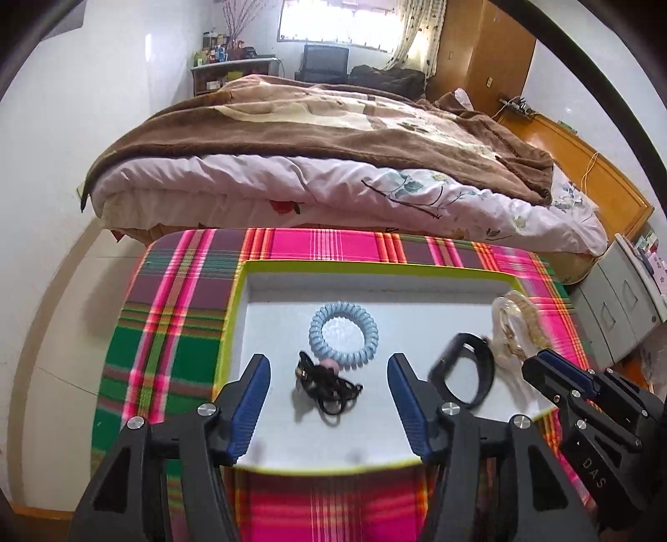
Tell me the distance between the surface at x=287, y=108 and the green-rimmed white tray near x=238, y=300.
794 mm
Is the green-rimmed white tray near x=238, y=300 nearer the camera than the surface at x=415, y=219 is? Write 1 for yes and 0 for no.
1
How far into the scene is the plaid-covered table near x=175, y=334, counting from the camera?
182 mm
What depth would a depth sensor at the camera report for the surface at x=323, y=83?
1816 mm
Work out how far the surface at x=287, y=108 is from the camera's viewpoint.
682 mm
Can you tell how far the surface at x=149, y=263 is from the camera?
222 mm
